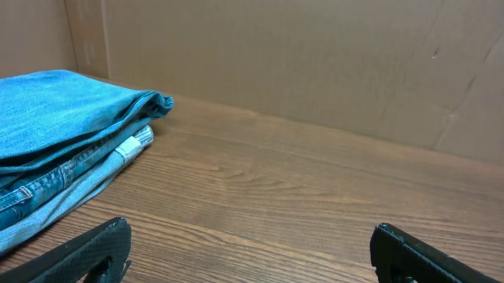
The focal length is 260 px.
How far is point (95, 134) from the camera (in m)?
0.302
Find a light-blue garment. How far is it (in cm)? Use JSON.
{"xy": [87, 187], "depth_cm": 30.0}
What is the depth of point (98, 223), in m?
0.282
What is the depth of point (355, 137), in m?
0.600
